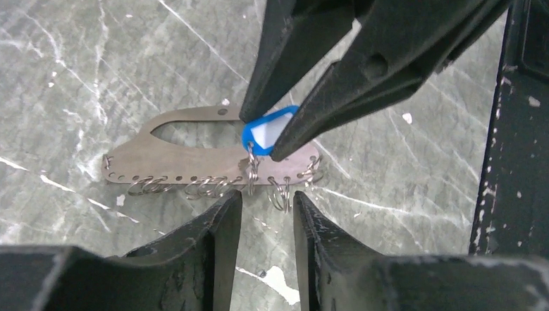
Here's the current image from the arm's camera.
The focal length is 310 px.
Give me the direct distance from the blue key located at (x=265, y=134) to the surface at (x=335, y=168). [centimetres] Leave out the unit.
9.8
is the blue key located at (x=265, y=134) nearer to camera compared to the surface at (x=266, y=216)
yes
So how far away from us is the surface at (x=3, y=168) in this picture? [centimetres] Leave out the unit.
22.5
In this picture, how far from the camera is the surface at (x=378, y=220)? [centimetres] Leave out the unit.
23.0
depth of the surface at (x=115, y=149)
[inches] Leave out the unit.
9.3
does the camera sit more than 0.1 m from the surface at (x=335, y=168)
yes
